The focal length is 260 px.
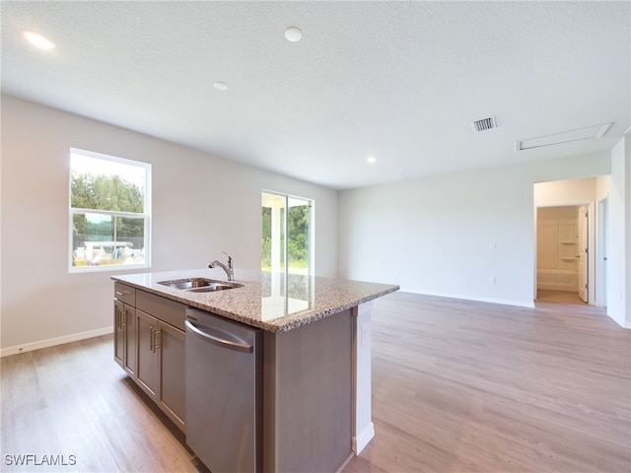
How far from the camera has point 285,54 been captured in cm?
211

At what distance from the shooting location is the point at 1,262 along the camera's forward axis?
274 centimetres

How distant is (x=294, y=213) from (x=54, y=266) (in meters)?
4.53

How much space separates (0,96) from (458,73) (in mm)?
4559

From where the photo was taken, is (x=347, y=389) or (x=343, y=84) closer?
(x=347, y=389)

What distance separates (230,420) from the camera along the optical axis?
47.5 inches

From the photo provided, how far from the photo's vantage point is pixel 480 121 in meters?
3.25

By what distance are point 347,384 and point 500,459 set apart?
3.20 feet

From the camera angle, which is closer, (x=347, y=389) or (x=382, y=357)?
(x=347, y=389)

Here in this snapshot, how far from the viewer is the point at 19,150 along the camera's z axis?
283 centimetres

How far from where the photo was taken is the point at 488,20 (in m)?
1.77

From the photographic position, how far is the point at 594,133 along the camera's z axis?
3.60 meters

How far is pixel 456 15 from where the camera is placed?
174cm

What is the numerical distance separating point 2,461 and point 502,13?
4022 millimetres

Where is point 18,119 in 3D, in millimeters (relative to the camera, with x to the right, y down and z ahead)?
(-3189, -1253, 2826)

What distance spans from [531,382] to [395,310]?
241cm

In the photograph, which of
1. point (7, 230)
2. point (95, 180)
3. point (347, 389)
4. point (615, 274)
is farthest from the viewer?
point (615, 274)

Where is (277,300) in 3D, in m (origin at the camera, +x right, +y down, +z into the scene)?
(-0.21, 0.35, 1.46)

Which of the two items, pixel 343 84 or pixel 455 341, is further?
pixel 455 341

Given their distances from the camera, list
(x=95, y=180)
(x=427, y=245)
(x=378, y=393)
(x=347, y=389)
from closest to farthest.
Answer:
1. (x=347, y=389)
2. (x=378, y=393)
3. (x=95, y=180)
4. (x=427, y=245)

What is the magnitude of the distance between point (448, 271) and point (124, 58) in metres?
6.27

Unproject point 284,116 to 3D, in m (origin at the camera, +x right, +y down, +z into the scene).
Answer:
(-0.37, -1.44, 3.17)

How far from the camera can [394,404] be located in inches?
79.5
